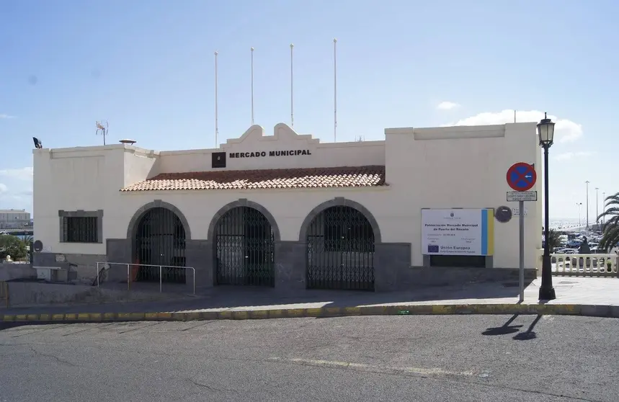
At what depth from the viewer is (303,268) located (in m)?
16.0

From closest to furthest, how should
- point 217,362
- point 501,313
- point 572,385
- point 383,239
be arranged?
point 572,385 < point 217,362 < point 501,313 < point 383,239

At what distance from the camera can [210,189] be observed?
1689 centimetres

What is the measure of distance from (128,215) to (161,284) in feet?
8.84

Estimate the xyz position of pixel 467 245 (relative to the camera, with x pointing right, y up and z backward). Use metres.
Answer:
(4.36, -1.23, -14.68)

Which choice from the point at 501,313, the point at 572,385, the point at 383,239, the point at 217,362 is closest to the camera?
the point at 572,385

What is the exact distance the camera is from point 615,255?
16.9 m

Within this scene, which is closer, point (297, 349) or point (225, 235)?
point (297, 349)

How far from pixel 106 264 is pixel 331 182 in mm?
8644

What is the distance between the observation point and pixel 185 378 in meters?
7.48

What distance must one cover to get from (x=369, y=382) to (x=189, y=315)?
742 centimetres

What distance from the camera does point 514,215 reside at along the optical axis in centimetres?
1435

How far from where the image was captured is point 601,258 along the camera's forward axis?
17906mm

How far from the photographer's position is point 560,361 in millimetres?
7289

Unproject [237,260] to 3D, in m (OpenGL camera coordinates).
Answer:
(-2.41, -1.99, -17.73)

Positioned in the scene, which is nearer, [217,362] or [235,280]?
[217,362]

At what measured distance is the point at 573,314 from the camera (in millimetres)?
10188

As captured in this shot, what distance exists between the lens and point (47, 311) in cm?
1655

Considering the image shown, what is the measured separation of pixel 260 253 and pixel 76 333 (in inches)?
249

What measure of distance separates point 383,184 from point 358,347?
734 centimetres

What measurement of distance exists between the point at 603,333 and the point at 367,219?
26.2 ft

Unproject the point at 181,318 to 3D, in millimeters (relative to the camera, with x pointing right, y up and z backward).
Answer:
(-3185, -2924, -13258)

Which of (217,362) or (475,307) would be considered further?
(475,307)
